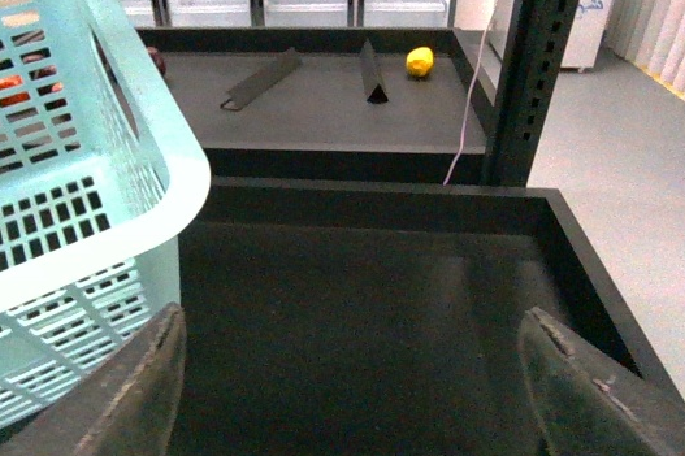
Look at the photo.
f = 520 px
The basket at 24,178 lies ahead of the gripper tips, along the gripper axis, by 12 in.
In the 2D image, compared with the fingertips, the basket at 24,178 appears higher.
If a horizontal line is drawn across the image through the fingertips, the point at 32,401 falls below it.
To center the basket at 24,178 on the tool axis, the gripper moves 10 in left and 5 in down.
